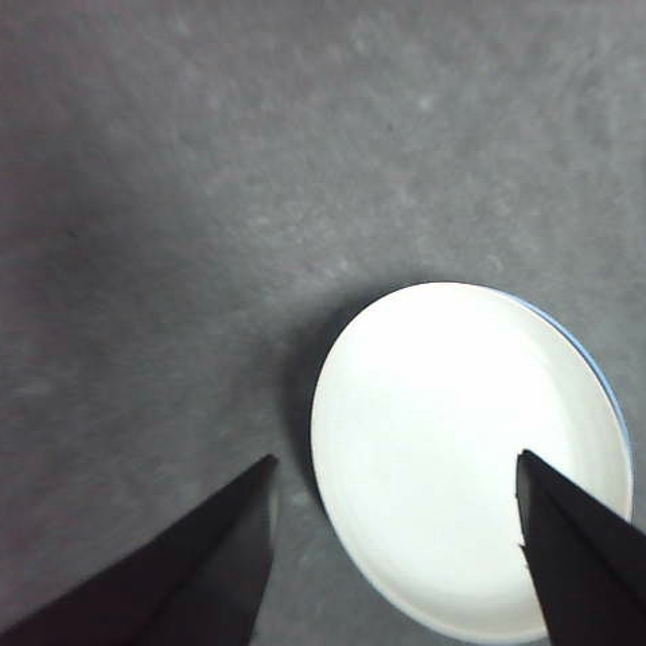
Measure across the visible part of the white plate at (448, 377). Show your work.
True size ≈ 19.4 cm
Edge pixels: (371, 584), (557, 324)
Size in pixels = √((557 − 371)² + (584 − 324)²) = 320 px
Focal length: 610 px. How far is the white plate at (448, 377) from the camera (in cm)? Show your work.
Depth = focal length × true size / size in pixels = 610 × 19.4 / 320 = 37.0 cm
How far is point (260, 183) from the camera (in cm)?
40.0
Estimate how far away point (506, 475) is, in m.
0.374
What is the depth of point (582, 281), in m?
0.453
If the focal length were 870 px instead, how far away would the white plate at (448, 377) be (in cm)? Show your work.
Depth = focal length × true size / size in pixels = 870 × 19.4 / 320 = 52.7 cm
